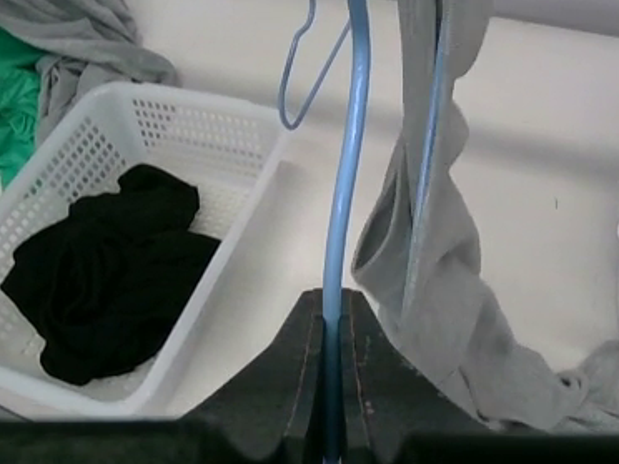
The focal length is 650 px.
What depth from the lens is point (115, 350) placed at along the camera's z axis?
621 millimetres

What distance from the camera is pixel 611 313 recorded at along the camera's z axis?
0.597 m

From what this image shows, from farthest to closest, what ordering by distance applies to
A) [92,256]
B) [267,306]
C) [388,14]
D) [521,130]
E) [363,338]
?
[388,14], [521,130], [267,306], [92,256], [363,338]

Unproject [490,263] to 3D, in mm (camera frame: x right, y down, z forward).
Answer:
(183, 32, 651)

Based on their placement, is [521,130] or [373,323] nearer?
[373,323]

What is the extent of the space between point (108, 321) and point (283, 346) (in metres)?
0.546

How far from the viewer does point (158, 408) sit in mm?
599

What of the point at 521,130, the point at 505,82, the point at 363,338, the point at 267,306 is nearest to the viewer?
the point at 363,338

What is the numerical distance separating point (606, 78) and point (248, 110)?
0.438m

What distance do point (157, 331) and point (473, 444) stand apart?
629mm

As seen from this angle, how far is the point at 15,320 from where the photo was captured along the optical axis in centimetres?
68.9

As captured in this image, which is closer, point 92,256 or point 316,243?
point 92,256

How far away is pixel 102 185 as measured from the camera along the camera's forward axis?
0.778 metres

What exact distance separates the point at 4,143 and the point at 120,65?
17.8cm

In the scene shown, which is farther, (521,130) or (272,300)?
(521,130)

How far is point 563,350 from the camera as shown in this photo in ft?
1.920

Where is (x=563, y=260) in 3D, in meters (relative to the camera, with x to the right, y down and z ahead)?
(0.254, 0.028, 0.639)

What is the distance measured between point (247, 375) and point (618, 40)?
859 mm

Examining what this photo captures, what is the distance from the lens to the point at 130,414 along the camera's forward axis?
514mm

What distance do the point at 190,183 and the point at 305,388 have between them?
71.0cm

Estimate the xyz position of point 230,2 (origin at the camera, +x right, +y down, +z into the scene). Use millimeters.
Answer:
(-120, -349, 988)

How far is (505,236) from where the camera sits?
2.185 feet

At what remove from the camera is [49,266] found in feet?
2.090
